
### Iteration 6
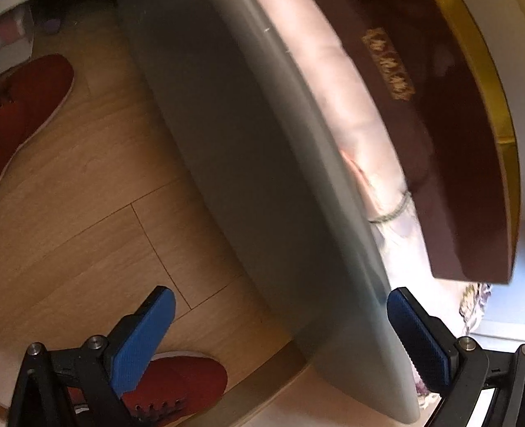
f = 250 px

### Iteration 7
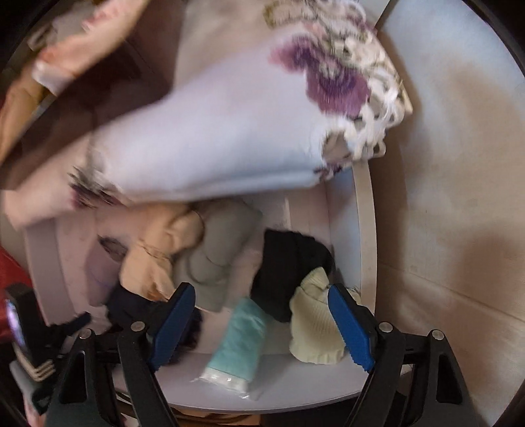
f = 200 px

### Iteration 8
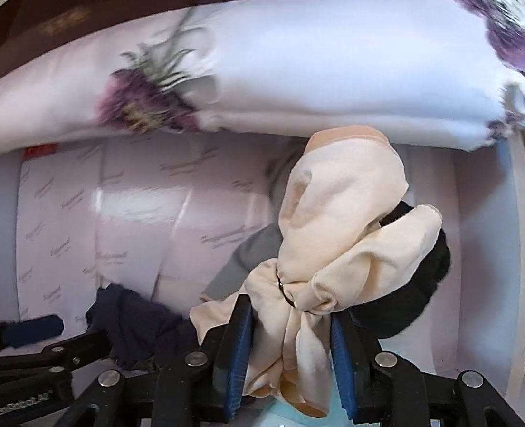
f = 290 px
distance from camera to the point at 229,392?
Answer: 2.6 in.
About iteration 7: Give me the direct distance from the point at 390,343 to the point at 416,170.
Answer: 7.2 in.
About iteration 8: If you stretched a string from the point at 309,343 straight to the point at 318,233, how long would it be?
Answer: 1.6 in.
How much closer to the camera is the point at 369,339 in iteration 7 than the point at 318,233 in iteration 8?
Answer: 1.5 in.
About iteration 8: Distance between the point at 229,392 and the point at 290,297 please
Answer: 1.7 in.
